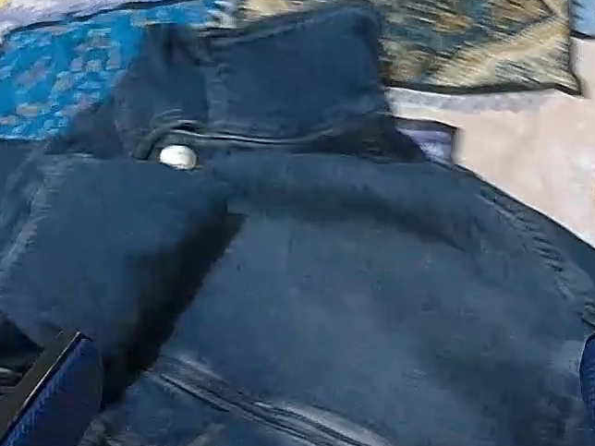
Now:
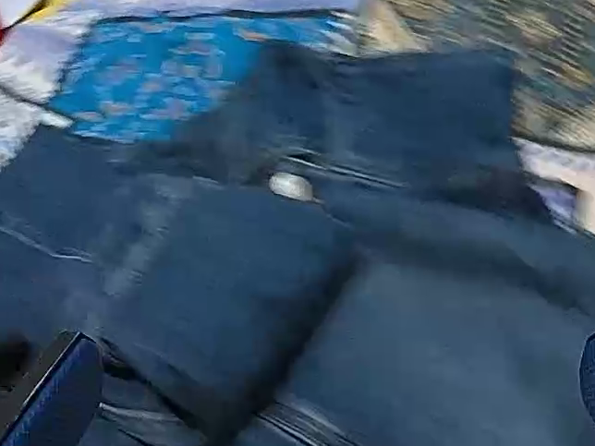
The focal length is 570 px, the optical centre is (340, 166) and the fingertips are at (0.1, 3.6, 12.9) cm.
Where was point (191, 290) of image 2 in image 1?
[72, 258]
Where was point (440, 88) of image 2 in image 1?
[306, 46]
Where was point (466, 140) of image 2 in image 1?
[333, 93]
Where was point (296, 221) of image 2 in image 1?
[173, 185]
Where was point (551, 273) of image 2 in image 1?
[416, 209]
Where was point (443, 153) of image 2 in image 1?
[313, 107]
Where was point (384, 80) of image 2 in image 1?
[255, 46]
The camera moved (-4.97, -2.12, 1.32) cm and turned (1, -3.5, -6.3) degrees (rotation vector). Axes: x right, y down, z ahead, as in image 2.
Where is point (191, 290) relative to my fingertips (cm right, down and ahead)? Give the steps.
Match in image 1: (72, 258)
Lens distortion: too large to triangulate
Depth: about 24.2 cm
Right of the camera: about -6.6 cm
Down from the camera: about 5.5 cm
Offset = (right, down, depth) - fingertips = (-6.6, 5.5, 24.2) - (0.1, 3.6, 12.9) = (-6.7, 1.9, 11.3) cm
Between the fingers? no
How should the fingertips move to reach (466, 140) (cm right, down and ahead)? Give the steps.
Match in image 1: (333, 93)
Lens distortion: small
With the camera's turn undone = (333, 93) rotated by (-1, 3.5, 6.3) degrees = (375, 105)
Disparity in x = 375 - 466 = -91 px
Pixels from centre = 375 - 340 = 35 px
Depth = (focal length * move right - pixels from centre * move ahead) / disparity = (570 * (-4.97) - 35 * 1.32) / (-91) = (-2832.9 - 46.2) / (-91) = -2879.1 / (-91) = 31.6 cm
Right of the camera = (x - centre x) * depth / focal length = (466 - 340) * 31.6 / 570 = 7.0 cm
Down from the camera = (y - centre y) * depth / focal length = (140 - 166) * 31.6 / 570 = -1.4 cm
Offset = (right, down, depth) - fingertips = (7.0, -1.4, 31.6) - (0.1, 3.6, 12.9) = (6.9, -5.0, 18.7) cm
Between the fingers? no
